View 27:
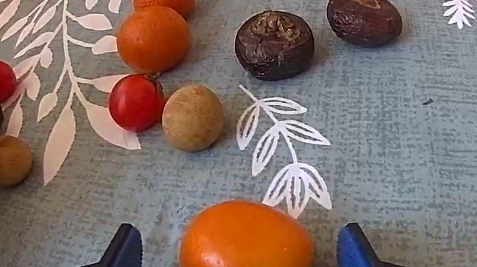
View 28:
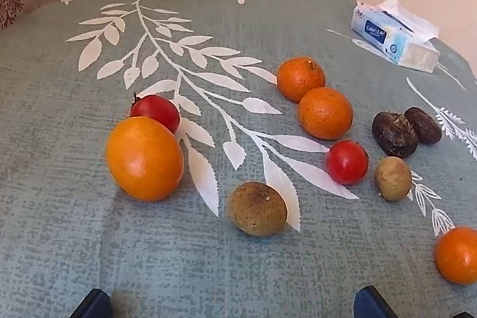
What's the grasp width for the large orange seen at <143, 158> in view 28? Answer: 3 cm.
